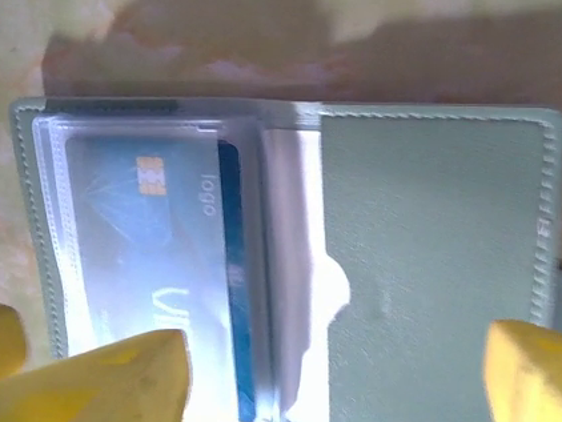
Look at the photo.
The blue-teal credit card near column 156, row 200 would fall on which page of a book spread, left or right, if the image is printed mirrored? Right.
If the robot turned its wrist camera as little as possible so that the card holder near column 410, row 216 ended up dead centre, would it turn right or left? Right.
